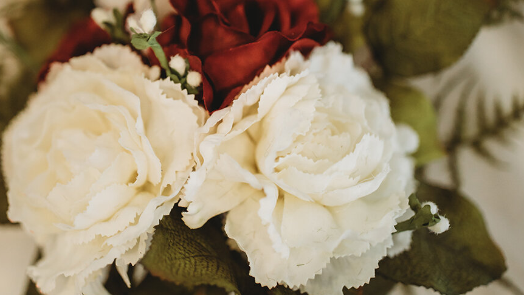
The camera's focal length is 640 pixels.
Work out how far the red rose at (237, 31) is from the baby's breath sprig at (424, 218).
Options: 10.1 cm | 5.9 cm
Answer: 10.1 cm
